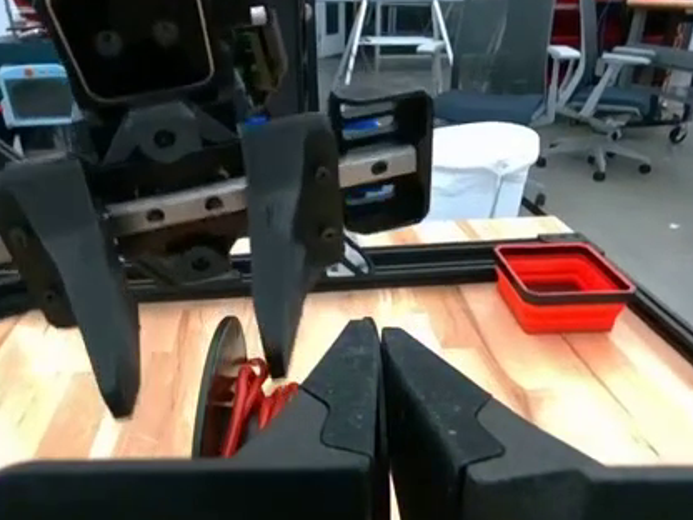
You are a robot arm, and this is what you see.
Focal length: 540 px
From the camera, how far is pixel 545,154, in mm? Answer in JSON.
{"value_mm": 3530}
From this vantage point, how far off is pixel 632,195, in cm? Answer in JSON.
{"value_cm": 303.6}
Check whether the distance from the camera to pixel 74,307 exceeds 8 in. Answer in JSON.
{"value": false}
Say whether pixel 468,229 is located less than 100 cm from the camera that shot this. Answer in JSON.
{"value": true}
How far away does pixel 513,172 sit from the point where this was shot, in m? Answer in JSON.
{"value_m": 1.755}
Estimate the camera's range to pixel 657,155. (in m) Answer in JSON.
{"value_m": 3.660}
